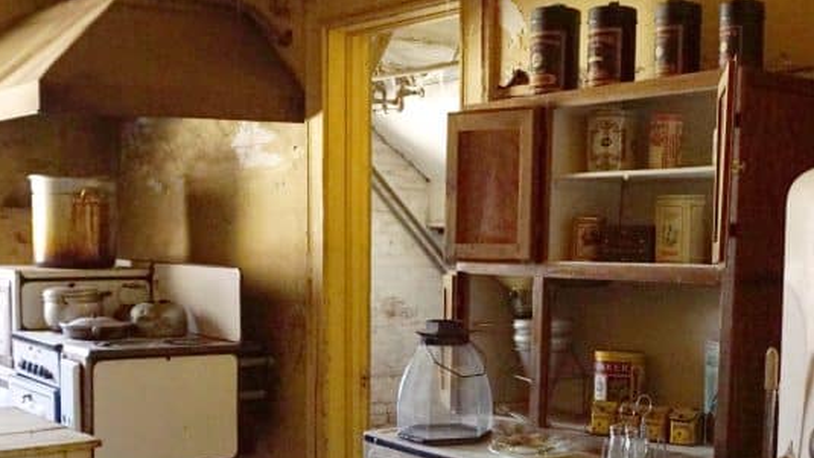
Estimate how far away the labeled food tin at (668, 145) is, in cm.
277.7
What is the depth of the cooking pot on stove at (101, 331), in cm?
434.4
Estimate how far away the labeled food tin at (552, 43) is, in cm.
294.9
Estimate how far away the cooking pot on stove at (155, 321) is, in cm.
464.8
